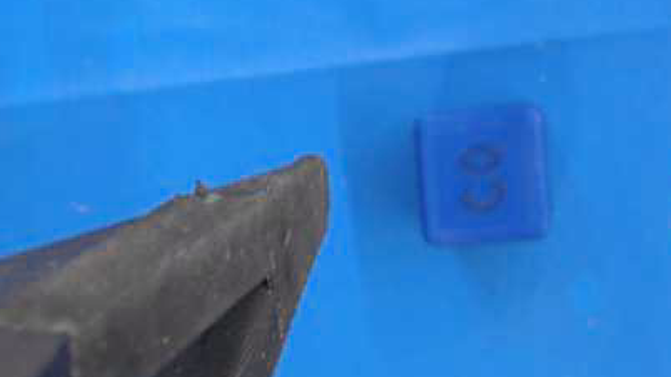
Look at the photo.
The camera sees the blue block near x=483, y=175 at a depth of 33 cm.
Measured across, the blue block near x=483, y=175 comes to 4 cm.
